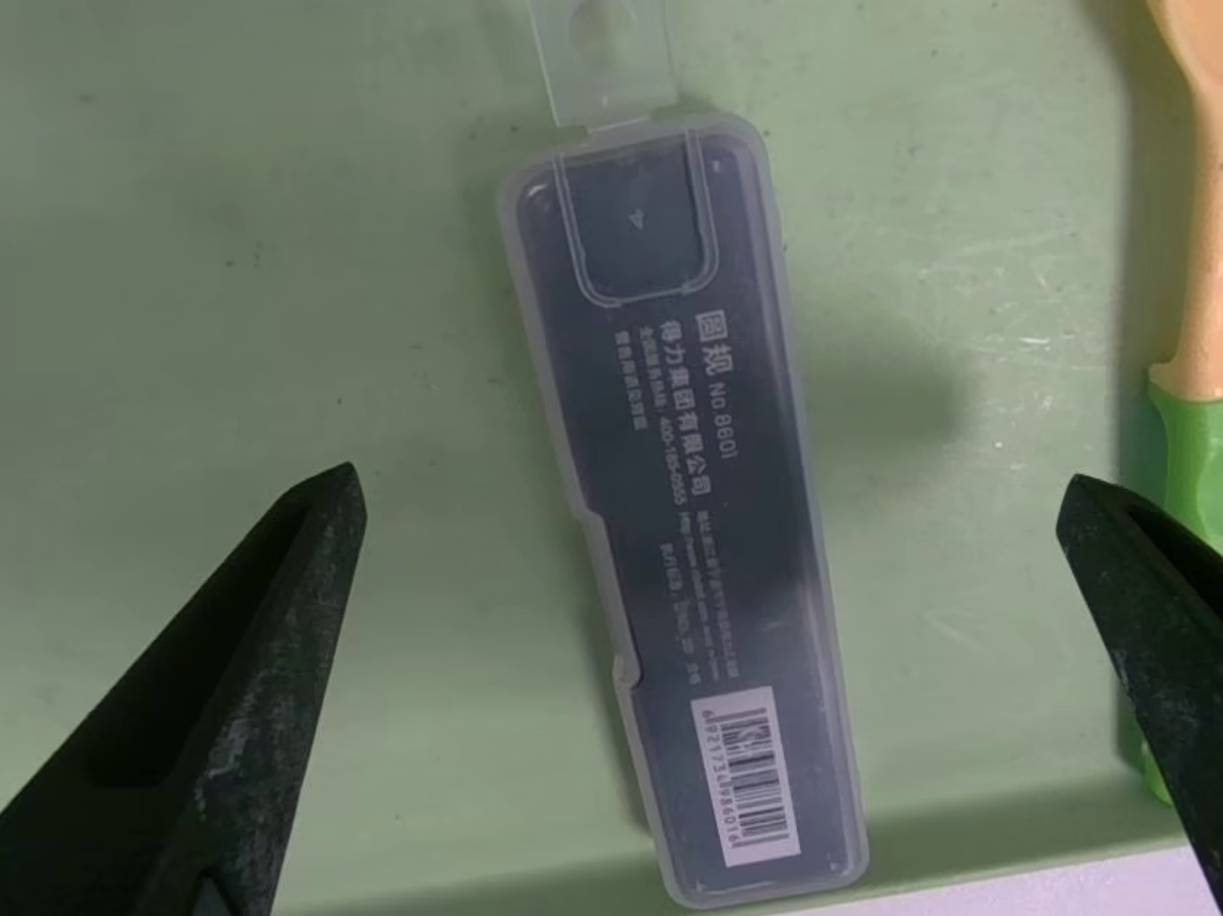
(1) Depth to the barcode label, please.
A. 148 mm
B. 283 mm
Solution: A
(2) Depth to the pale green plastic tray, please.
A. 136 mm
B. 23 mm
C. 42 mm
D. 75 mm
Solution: A
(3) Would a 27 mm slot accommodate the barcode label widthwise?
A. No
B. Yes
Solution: B
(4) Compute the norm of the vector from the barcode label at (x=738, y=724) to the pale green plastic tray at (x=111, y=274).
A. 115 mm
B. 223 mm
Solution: A
